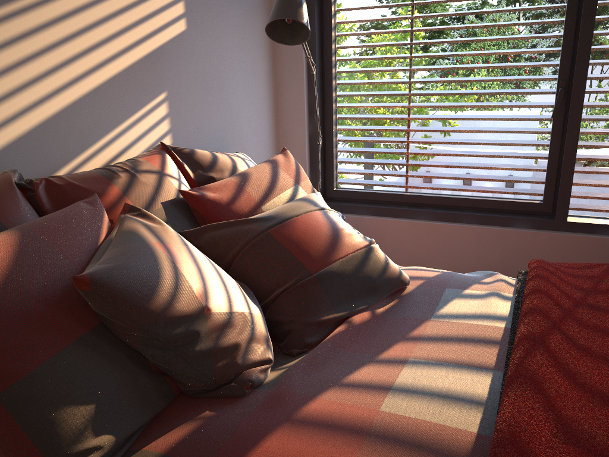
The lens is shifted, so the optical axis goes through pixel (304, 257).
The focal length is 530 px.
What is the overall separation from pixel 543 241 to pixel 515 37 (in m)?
1.11

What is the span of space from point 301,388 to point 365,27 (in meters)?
2.51

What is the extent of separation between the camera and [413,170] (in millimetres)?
3275

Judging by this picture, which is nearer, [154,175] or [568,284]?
[568,284]

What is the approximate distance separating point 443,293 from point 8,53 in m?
1.64

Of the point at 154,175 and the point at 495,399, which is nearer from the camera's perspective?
the point at 495,399

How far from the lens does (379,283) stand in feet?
5.87

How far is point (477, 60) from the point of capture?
2932 millimetres

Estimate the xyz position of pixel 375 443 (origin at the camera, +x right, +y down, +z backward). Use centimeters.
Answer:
(15, 39, -109)

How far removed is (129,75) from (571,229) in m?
2.37

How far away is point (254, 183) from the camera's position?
209 cm

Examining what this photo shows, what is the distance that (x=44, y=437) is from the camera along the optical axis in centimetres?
105

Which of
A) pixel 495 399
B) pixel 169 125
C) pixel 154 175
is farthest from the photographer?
pixel 169 125

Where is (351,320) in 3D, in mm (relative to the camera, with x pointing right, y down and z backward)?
(150, 200, -1671)

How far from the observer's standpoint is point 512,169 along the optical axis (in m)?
3.03

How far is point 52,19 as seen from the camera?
1799 mm

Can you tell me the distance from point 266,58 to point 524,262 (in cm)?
192

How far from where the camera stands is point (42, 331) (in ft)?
3.63

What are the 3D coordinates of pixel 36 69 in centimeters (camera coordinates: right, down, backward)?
(-90, -63, -177)

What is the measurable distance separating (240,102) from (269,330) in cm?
163

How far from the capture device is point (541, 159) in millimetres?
2954

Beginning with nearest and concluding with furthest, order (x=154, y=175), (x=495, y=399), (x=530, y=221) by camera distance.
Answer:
(x=495, y=399)
(x=154, y=175)
(x=530, y=221)

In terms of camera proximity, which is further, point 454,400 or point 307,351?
point 307,351
